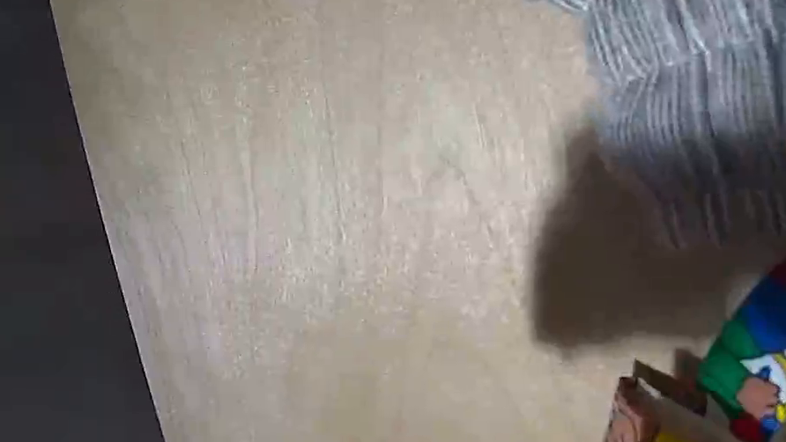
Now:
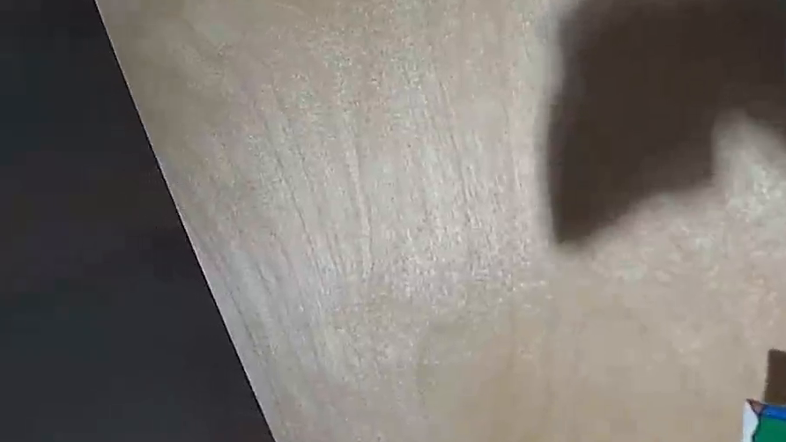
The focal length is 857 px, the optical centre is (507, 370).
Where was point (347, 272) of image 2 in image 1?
[233, 269]
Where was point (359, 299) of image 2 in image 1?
[242, 298]
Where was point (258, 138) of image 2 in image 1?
[168, 127]
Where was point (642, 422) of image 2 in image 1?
out of view
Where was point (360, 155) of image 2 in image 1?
[253, 158]
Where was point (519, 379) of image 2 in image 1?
[374, 398]
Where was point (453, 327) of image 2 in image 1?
[320, 338]
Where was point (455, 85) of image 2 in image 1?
[338, 104]
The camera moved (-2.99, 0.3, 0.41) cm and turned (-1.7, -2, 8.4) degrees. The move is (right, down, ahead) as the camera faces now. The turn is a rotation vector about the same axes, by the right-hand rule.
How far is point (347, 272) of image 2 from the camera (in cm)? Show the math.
Same point in image 1: (233, 269)
Lens distortion: small
With the camera's turn undone = (233, 269) rotated by (1.7, 2, -8.4) degrees = (251, 283)
Disparity in x = 251 - 347 = -96 px
Pixels from centre = 251 - 507 = -256 px
Depth = (focal length × move right - pixels from centre × move ahead) / disparity = (857 × (-2.99) - (-256) × 0.41) / (-96) = (-2562.43 - (-104.96)) / (-96) = -2457.47 / (-96) = 25.6 cm
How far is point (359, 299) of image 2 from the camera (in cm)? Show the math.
Same point in image 1: (242, 298)
Lens distortion: small
With the camera's turn undone = (242, 298) rotated by (1.7, 2, -8.4) degrees = (264, 310)
Disparity in x = 264 - 359 = -95 px
Pixels from centre = 264 - 507 = -243 px
Depth = (focal length × move right - pixels from centre × move ahead) / disparity = (857 × (-2.99) - (-243) × 0.41) / (-95) = (-2562.43 - (-99.63)) / (-95) = -2462.8 / (-95) = 25.9 cm
